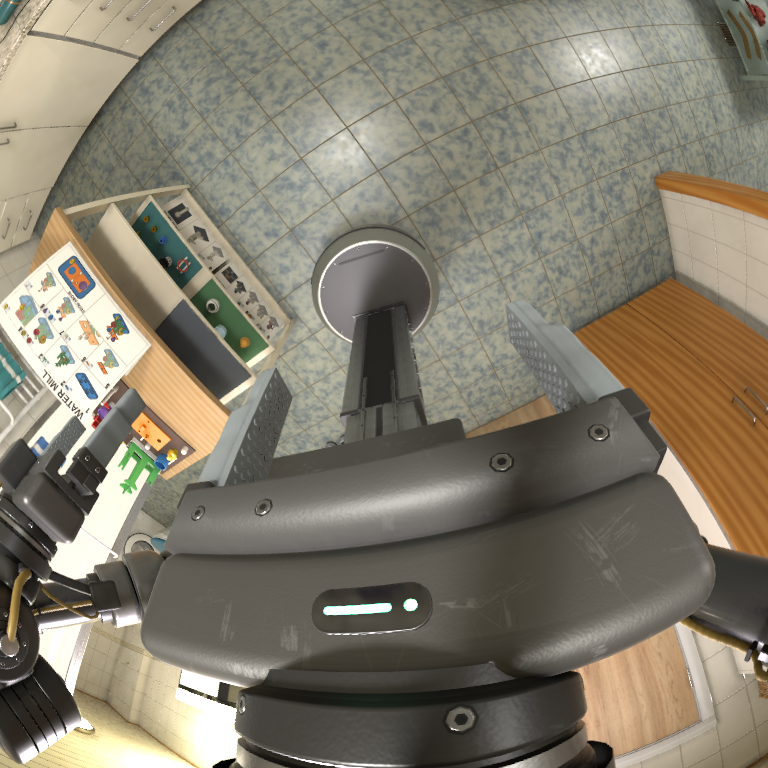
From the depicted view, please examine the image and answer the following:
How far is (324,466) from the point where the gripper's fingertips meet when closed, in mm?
318

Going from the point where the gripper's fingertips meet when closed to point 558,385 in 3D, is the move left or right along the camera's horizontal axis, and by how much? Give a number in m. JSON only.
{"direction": "right", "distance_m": 0.053}

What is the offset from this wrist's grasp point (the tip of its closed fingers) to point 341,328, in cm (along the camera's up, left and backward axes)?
(22.6, 18.7, -125.5)

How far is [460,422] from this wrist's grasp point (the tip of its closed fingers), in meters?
0.298

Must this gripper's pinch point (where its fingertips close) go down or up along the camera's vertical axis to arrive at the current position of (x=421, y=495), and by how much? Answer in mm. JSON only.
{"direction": "down", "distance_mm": 35}

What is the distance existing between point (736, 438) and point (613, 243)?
1181 mm

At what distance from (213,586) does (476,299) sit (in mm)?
1689

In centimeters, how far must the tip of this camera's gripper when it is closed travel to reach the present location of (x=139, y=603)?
46.4

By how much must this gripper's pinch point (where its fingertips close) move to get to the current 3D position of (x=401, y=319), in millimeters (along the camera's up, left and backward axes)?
(227, -62, -1067)

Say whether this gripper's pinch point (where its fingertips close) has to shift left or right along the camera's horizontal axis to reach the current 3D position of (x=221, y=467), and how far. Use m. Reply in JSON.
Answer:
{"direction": "left", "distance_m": 0.059}

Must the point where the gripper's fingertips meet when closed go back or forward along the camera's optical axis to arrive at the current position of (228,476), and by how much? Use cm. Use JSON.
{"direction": "back", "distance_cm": 5.3}

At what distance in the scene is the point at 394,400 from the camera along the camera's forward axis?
82.5cm

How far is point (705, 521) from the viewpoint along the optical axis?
2.189ft

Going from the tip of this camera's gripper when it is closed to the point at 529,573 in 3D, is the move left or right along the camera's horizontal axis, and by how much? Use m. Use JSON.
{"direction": "right", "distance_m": 0.017}

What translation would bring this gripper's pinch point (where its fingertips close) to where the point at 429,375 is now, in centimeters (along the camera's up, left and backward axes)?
(3.3, -25.4, -170.2)

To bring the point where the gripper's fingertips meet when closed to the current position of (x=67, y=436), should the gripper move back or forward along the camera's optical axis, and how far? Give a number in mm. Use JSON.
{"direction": "forward", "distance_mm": 66}

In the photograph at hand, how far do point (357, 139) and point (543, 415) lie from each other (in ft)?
5.849

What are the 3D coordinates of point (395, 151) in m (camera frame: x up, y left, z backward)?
(1.009, -0.050, -1.187)

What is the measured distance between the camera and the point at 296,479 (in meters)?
0.070

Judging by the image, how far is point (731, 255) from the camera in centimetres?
85.7
